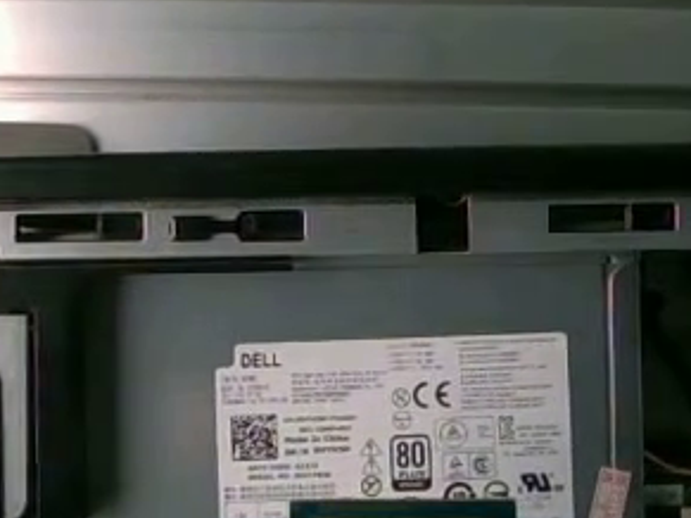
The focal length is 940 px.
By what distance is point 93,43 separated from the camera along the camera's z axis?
14.30 inches

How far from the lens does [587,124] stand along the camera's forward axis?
0.366 metres

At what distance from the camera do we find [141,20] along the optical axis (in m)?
0.363

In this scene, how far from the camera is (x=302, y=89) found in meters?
0.364

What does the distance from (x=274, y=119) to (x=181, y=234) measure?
176 millimetres

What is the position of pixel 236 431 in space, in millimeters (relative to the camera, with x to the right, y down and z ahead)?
(-24, 37, 207)

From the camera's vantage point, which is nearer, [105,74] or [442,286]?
[442,286]

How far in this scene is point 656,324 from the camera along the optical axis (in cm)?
35.9

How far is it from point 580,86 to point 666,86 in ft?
0.111

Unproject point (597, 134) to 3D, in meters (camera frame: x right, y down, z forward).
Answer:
(0.098, -0.049, 0.366)

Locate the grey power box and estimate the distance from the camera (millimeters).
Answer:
(176, 367), 206 millimeters

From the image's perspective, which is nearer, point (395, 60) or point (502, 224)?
point (502, 224)

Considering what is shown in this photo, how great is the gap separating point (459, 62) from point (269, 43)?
75mm

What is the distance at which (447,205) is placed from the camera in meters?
0.198

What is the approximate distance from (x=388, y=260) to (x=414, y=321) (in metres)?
0.015

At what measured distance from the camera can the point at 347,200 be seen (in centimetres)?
19.7

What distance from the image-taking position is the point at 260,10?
1.192 feet
